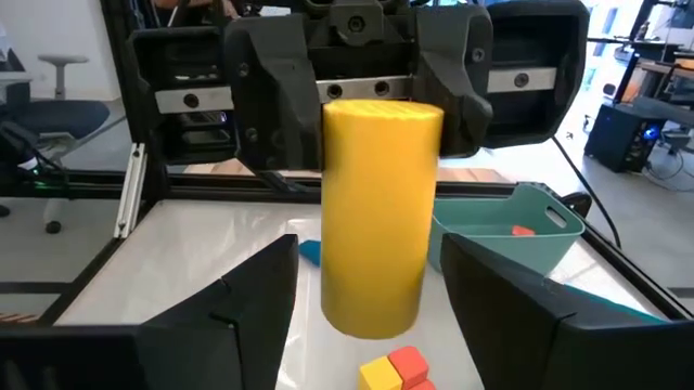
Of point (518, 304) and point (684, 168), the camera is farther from point (684, 168).
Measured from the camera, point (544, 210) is 53.4 centimeters away.
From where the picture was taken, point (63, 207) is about 186.7 centimeters away.
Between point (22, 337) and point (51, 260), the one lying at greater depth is point (51, 260).
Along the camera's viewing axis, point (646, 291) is 45.9 centimeters out.
